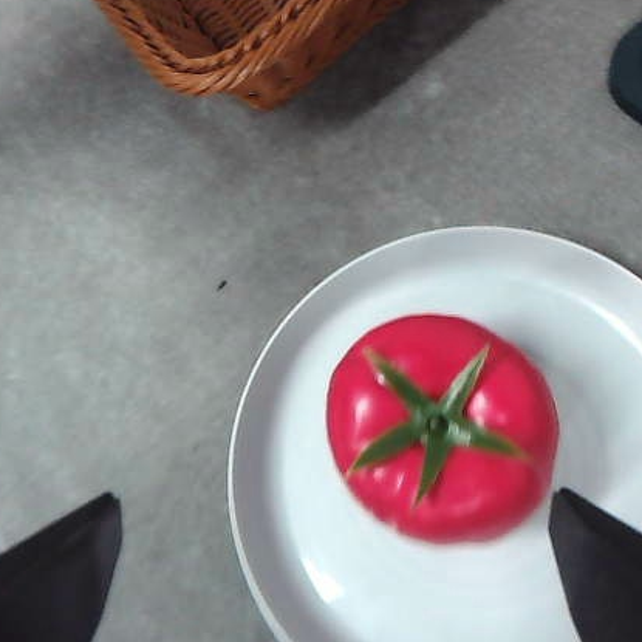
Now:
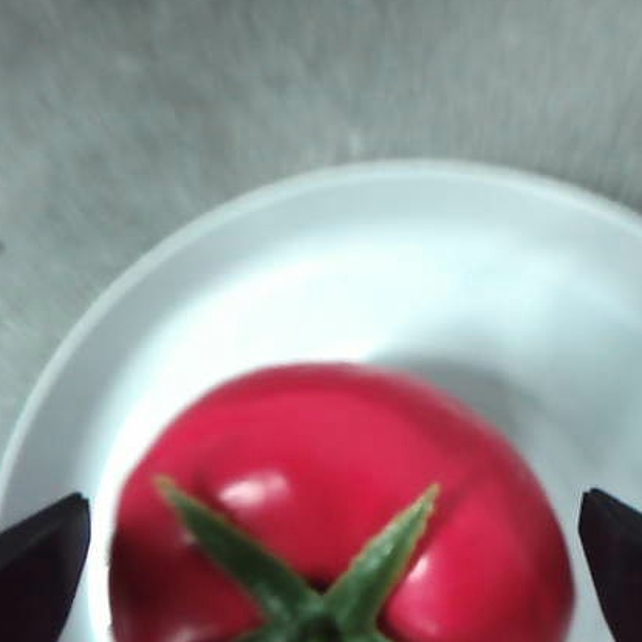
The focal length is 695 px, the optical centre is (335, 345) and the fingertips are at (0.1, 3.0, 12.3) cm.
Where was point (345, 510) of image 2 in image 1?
[445, 367]
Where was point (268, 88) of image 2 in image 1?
[385, 192]
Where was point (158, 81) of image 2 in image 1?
[320, 190]
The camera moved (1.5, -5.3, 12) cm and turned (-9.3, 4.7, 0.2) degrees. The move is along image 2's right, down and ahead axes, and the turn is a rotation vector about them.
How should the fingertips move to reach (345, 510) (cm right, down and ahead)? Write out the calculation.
In image 1: (445, 367)
Lens distortion: small
Without the rotation = (445, 367) rotated by (9.3, -4.7, -0.2) degrees = (388, 254)
Disparity in y = 254 - 510 = -256 px
Pixels from centre = 254 - 345 = -91 px
Depth = (focal length * move down - pixels from centre * move ahead) / disparity = (695 * (-5.3) - (-91) * 12) / (-256) = (-3683.5 - (-1092)) / (-256) = -2591.5 / (-256) = 10.1 cm
Right of the camera = (x - centre x) * depth / focal length = (345 - 335) * 10.1 / 695 = 0.1 cm
Down from the camera = (y - centre y) * depth / focal length = (510 - 345) * 10.1 / 695 = 2.4 cm
Offset = (right, down, depth) - fingertips = (0.1, 2.4, 10.1) - (0.1, 3.0, 12.3) = (0.0, -0.6, -2.2) cm
If I closed now, would that point be between the fingertips? maybe
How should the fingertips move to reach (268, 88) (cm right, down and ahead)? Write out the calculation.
In image 1: (385, 192)
Lens distortion: small
Without the rotation = (385, 192) rotated by (9.3, -4.7, -0.2) degrees = (328, 69)
Disparity in x = 328 - 268 = 60 px
Pixels from centre = 328 - 335 = -7 px
Depth = (focal length * move right - pixels from centre * move ahead) / disparity = (695 * 1.5 - (-7) * 12) / 60 = (1042.5 - (-84)) / 60 = 1126.5 / 60 = 18.8 cm
Right of the camera = (x - centre x) * depth / focal length = (268 - 335) * 18.8 / 695 = -1.8 cm
Down from the camera = (y - centre y) * depth / focal length = (88 - 345) * 18.8 / 695 = -7.0 cm
Offset = (right, down, depth) - fingertips = (-1.8, -7.0, 18.8) - (0.1, 3.0, 12.3) = (-1.9, -10.0, 6.5) cm
If I closed now, would that point be between the fingertips? no
